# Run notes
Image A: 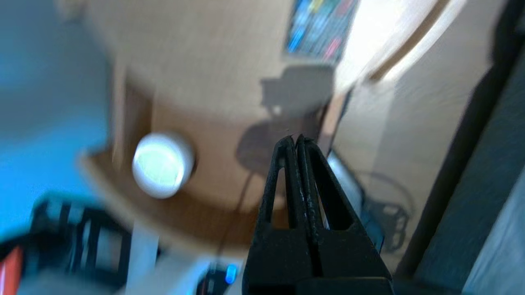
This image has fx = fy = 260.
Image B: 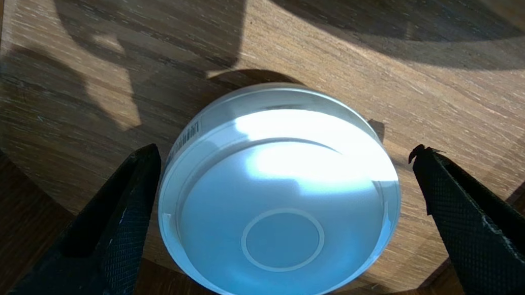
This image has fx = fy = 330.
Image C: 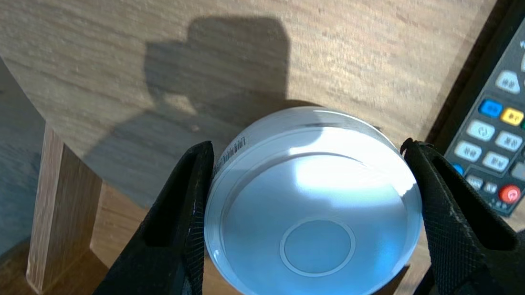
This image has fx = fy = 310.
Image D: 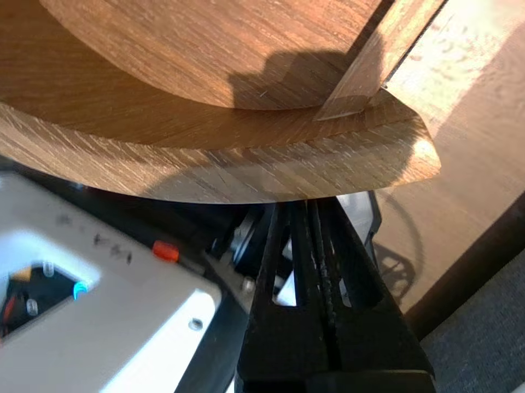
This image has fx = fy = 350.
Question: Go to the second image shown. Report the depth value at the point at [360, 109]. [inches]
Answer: It's 5.8 inches away.

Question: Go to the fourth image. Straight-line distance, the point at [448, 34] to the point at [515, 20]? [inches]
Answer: About 3.6 inches apart.

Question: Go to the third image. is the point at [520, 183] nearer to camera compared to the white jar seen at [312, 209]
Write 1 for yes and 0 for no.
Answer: 0

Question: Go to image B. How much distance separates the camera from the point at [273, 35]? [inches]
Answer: 5.2 inches, roughly.

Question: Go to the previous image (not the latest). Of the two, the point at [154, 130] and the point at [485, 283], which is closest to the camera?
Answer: I'd say the point at [485, 283].

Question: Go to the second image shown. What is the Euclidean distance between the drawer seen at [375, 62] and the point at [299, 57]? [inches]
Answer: approx 1.2 inches

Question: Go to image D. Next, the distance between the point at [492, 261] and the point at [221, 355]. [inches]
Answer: I'd say 24.2 inches.

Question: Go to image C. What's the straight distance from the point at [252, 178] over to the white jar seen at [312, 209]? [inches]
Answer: I get 0.8 inches.

